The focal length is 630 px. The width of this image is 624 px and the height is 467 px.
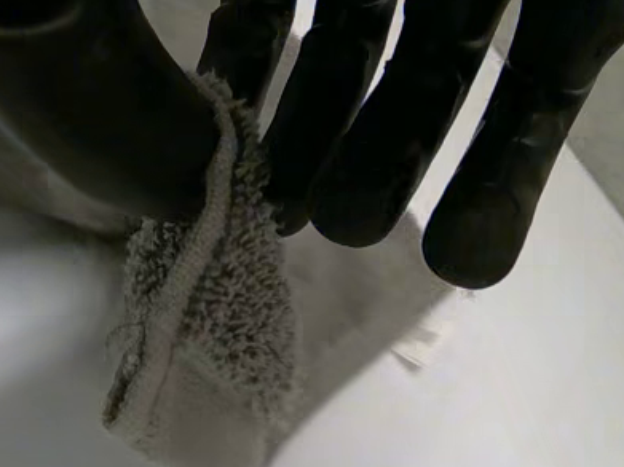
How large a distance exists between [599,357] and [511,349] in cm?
12.0

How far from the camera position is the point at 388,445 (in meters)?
0.312

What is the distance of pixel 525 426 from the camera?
1.286ft

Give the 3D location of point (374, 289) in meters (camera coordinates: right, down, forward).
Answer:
(0.035, 0.032, 0.363)

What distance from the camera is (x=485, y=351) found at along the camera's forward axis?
404 millimetres

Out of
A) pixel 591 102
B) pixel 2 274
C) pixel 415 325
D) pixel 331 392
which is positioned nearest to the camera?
pixel 2 274

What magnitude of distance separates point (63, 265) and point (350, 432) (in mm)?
155

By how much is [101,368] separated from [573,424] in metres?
0.331

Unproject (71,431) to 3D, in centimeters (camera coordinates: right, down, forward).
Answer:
(-8.9, 7.3, 22.1)

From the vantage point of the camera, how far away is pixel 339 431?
297 mm

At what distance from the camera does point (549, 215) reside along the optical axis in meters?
0.575

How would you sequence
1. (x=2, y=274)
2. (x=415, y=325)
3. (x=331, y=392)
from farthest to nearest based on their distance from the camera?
1. (x=415, y=325)
2. (x=331, y=392)
3. (x=2, y=274)

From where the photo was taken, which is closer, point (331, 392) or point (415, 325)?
point (331, 392)

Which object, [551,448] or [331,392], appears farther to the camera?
[551,448]

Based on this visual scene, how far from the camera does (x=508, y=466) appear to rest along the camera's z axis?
1.191 ft

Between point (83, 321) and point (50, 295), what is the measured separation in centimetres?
1.6

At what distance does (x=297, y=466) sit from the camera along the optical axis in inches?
10.75

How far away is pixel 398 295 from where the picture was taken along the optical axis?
0.373m

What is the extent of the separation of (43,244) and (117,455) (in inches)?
3.56

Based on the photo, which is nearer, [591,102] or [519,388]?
[519,388]

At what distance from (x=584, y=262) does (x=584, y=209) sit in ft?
0.283

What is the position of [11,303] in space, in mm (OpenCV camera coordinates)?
(-114, 27, 231)

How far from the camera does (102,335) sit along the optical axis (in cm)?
24.7
